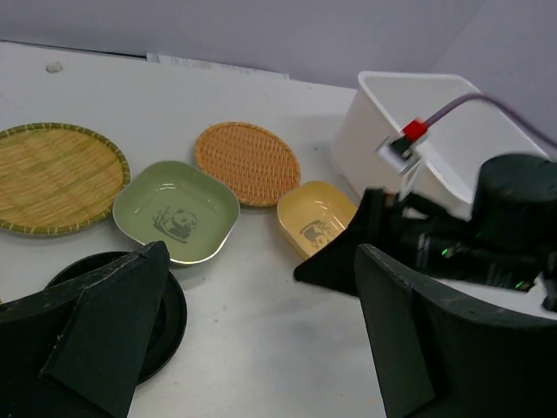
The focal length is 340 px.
Q: How far must you still advance to be level with the black round plate at pixel (x=166, y=314)? I need it in centimeters. Number only.
A: 6.9
Q: Should the jaws be shifted right to match up with the black round plate at pixel (x=166, y=314)? Write 1 for yes and 0 for no.
A: 0
